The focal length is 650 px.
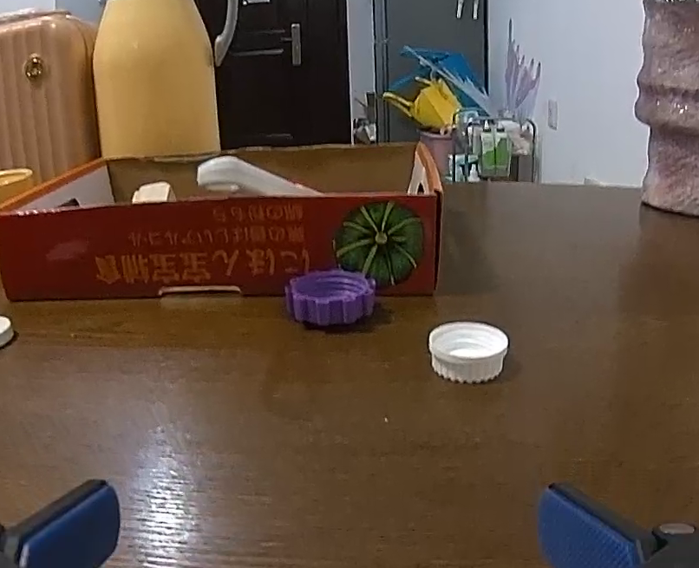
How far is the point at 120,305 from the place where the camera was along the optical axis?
0.433m

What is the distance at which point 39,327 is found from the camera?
403 millimetres

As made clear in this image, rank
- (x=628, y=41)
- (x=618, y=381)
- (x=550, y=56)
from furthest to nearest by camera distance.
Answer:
(x=550, y=56)
(x=628, y=41)
(x=618, y=381)

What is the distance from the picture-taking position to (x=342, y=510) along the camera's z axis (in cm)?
23.2

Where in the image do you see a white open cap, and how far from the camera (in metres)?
(468, 352), 0.319 metres

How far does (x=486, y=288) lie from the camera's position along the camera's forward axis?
1.462 feet

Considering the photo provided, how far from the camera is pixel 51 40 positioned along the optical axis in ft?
2.038

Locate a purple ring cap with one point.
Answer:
(331,297)

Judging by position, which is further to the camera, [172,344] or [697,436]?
[172,344]

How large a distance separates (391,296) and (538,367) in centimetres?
12.7

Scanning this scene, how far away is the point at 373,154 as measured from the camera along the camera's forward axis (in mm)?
620

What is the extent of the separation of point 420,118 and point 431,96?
13.8 centimetres

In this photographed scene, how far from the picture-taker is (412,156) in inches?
24.34

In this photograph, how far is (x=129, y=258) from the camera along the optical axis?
42.9cm

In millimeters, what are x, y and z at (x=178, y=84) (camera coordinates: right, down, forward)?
(-183, -218, 661)

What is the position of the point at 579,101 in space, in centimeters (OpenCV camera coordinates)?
(64.3, -51.7, 168.1)

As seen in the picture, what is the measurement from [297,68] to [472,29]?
6.460ft

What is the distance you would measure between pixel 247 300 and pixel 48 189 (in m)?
0.228

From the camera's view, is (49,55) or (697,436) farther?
(49,55)
